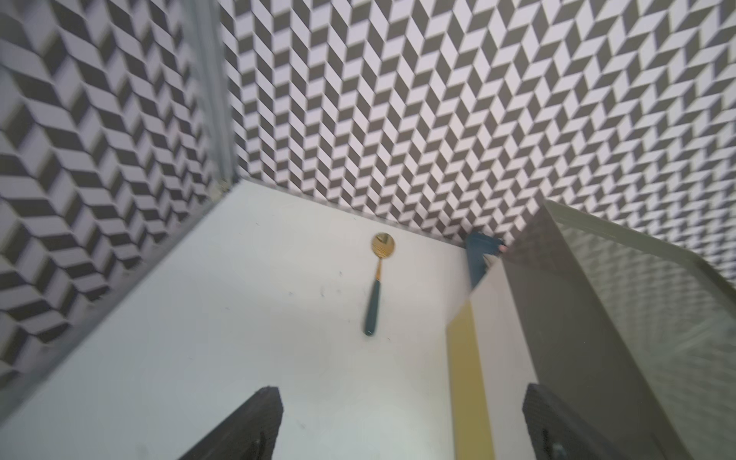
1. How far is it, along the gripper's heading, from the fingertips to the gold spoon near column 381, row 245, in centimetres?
around 34.5 cm
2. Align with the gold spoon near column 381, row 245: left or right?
left
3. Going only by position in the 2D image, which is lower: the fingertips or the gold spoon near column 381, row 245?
the fingertips
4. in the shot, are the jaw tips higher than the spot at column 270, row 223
no
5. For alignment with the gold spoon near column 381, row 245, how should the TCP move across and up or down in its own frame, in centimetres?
left: 1.4 cm, then down: 11.7 cm
